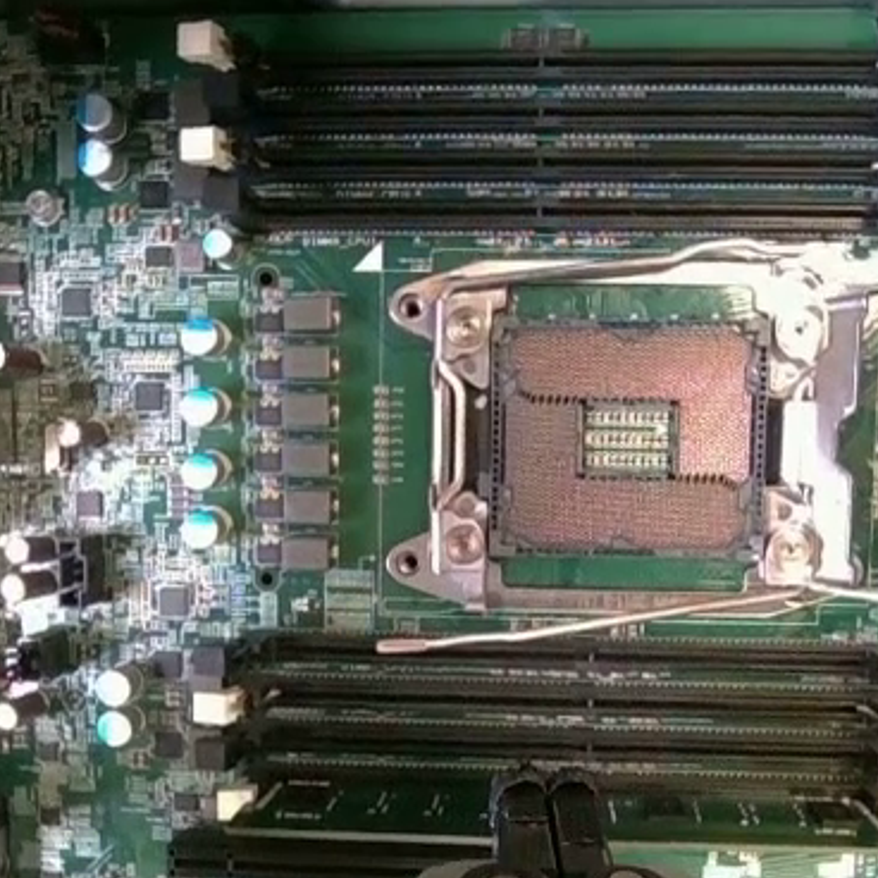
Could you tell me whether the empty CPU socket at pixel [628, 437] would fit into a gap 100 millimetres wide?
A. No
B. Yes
B.
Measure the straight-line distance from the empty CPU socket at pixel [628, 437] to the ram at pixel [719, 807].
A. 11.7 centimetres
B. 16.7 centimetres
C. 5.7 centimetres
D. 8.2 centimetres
D.
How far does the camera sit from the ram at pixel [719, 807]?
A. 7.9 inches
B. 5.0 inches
A.
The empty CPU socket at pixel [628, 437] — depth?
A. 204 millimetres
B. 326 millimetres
A.
